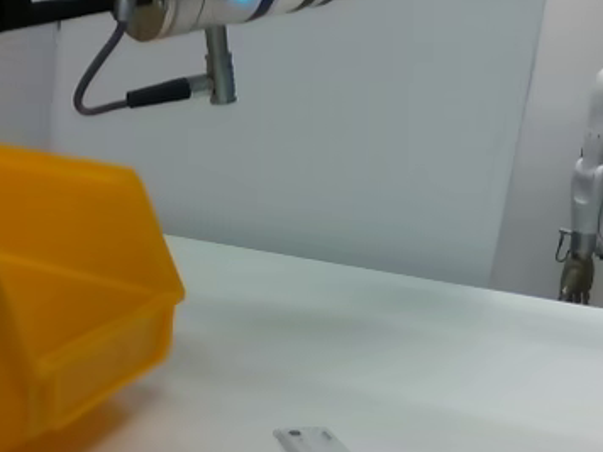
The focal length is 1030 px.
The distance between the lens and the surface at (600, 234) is 236 cm.
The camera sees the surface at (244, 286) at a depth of 77 cm.
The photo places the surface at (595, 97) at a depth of 231 cm.
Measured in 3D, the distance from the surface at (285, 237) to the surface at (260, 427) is 38 cm.
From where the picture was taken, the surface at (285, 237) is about 90 cm away.
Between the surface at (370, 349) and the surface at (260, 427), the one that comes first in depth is the surface at (260, 427).
